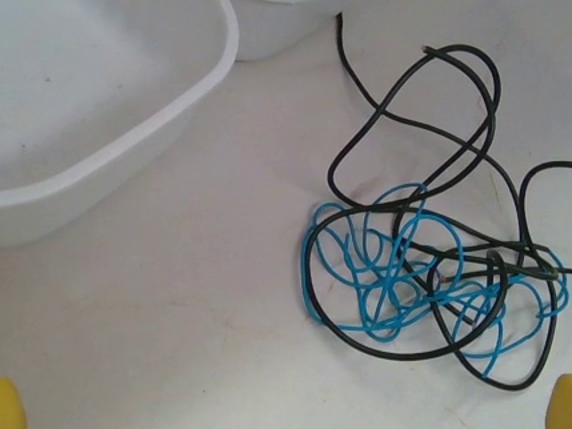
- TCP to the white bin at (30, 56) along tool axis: 19.9 cm.
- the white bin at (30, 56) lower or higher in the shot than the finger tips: Higher.
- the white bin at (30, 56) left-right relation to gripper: Left.
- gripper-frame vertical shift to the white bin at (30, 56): 2.7 cm up.
